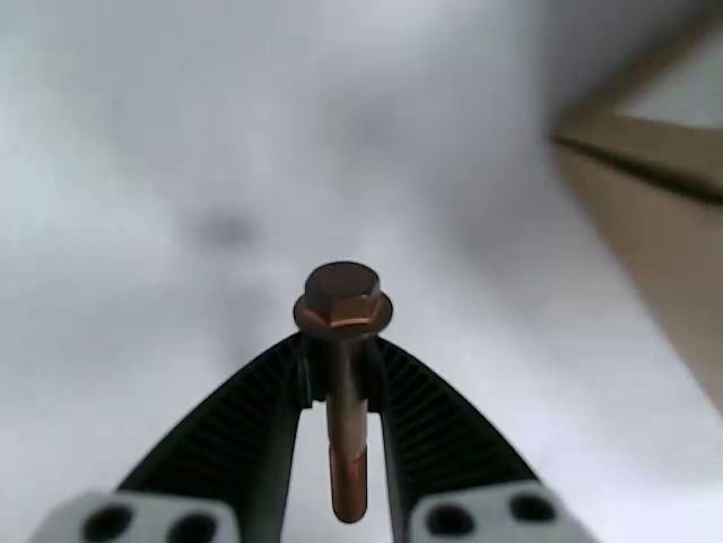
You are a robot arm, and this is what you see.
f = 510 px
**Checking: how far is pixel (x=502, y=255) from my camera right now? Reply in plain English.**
About 16.0 centimetres.

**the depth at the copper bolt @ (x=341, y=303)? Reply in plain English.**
I'd say 11.2 centimetres.

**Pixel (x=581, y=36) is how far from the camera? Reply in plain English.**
Maybe 14.0 centimetres.

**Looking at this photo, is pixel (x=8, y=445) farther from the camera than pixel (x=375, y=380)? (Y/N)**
Y

